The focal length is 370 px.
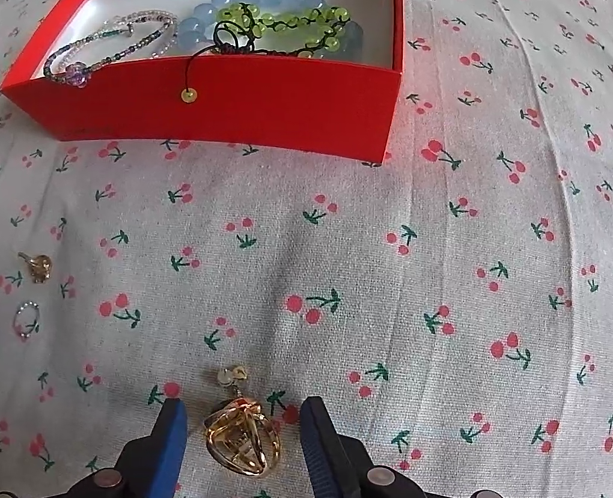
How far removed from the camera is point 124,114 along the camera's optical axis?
0.147 m

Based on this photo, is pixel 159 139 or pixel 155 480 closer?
pixel 155 480

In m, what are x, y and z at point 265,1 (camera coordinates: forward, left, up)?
(0.142, 0.013, 0.114)

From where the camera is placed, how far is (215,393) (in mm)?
125

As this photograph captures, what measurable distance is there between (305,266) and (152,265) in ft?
0.203

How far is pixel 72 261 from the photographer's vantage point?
14.5cm

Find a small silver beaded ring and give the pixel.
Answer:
(26,319)

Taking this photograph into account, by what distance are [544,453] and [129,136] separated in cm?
23.7

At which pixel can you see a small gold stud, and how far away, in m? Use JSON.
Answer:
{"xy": [232, 374], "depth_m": 0.127}

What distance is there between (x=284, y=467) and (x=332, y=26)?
0.162 m

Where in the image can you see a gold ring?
(243, 443)

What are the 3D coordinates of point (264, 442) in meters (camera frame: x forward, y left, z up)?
(0.114, 0.013, -0.066)

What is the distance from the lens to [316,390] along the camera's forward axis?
0.123 m

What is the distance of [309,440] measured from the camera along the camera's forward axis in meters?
0.097

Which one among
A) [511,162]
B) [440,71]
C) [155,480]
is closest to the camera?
[155,480]

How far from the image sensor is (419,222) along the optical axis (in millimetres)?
143

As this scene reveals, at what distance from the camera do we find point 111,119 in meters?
0.152

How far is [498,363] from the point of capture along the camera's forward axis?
122 millimetres

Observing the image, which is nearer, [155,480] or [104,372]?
[155,480]

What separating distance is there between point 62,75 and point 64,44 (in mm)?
65
